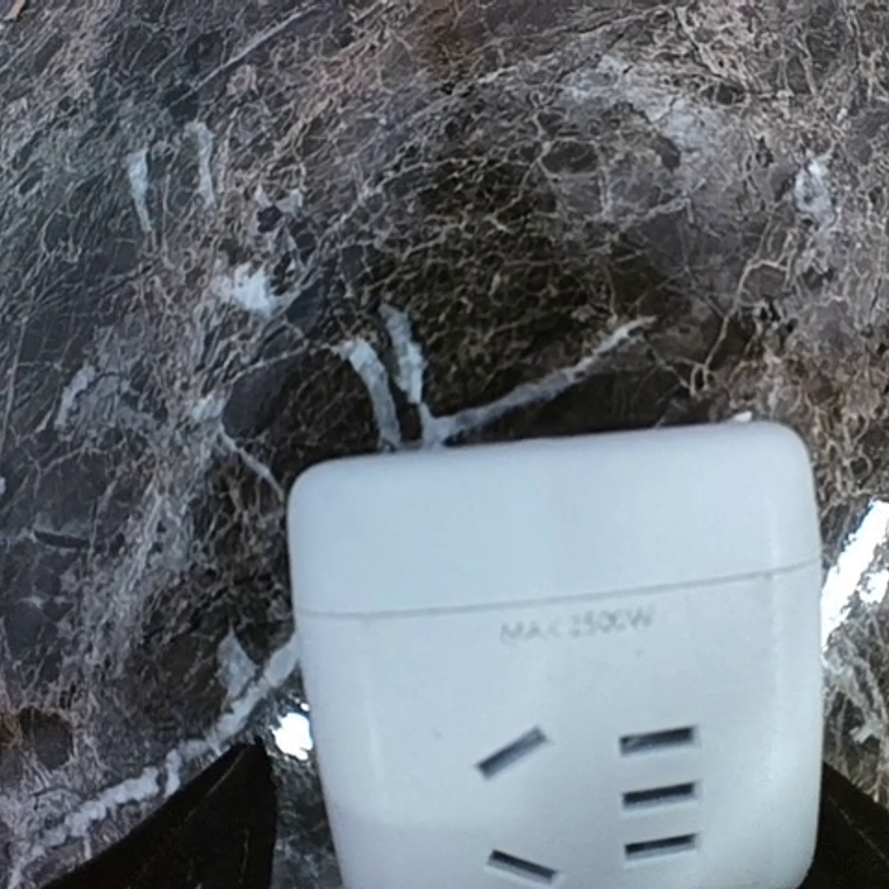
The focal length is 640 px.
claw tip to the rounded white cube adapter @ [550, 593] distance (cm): 5
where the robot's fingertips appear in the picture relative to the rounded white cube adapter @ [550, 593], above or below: below
